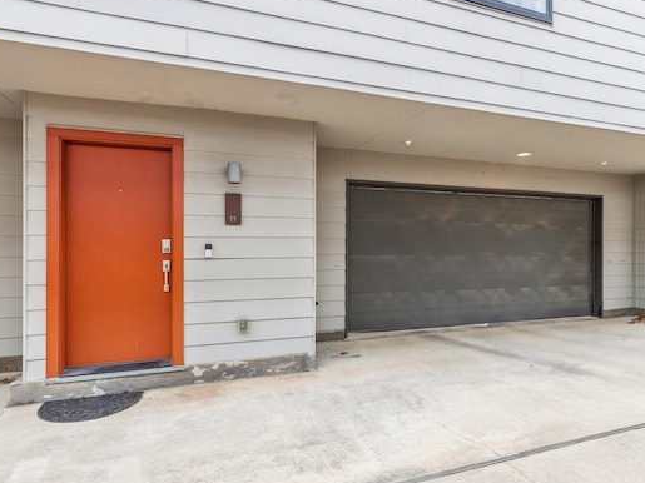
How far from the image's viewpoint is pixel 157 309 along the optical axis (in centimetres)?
344

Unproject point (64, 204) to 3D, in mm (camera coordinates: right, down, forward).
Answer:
(-2109, -301, 3227)

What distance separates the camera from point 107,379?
10.2ft

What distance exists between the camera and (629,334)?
515 centimetres

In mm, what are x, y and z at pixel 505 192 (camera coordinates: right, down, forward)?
(2698, -728, 5790)

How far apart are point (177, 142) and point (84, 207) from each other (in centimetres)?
94

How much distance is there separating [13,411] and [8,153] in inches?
91.3

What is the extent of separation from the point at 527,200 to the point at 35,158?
610cm

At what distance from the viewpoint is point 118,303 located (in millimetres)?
3365

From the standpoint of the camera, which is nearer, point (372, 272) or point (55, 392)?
point (55, 392)

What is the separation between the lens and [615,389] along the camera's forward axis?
3168 mm

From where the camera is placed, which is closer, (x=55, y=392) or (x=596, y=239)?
(x=55, y=392)

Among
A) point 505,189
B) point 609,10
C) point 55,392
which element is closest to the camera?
point 55,392

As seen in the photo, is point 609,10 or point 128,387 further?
point 609,10

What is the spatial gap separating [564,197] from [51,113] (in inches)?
263

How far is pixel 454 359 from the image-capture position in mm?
4042

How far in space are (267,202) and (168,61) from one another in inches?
54.9

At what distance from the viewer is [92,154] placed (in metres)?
3.31

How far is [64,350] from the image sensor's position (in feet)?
10.5

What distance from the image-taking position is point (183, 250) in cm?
340

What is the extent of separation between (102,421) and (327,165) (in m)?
3.44

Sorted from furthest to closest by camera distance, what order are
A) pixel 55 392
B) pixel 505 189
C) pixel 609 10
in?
pixel 505 189
pixel 609 10
pixel 55 392

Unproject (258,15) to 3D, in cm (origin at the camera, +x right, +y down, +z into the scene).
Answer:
(-45, -161, 283)
